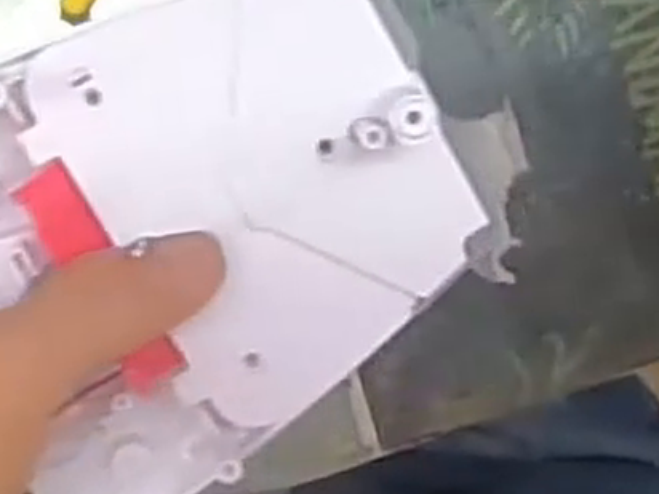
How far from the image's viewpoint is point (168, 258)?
228 mm

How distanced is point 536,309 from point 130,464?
0.128 meters

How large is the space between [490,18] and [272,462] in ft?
0.426

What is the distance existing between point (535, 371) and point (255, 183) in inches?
5.10

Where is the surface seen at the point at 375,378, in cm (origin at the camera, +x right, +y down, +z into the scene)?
(1.2, 3.4, 32.5)

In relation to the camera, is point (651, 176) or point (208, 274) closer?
point (208, 274)

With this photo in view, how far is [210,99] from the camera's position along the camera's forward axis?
0.231m

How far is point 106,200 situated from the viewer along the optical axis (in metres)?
0.234

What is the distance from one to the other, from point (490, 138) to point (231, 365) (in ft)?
0.375

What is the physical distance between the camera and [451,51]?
0.321m

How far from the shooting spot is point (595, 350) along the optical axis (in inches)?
13.34

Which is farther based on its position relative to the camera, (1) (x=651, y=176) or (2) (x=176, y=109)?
(1) (x=651, y=176)

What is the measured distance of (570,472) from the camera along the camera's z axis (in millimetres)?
464

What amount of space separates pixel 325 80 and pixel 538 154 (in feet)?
0.365

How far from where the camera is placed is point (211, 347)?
243 mm

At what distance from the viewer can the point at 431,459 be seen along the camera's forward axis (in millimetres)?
452

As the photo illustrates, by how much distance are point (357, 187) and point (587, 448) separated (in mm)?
263

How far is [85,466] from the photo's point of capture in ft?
0.816

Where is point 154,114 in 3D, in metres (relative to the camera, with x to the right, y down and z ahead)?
(-0.033, -0.025, 0.231)

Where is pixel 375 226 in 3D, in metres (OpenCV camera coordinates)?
(0.009, -0.004, 0.239)

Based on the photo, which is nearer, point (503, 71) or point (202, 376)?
point (202, 376)
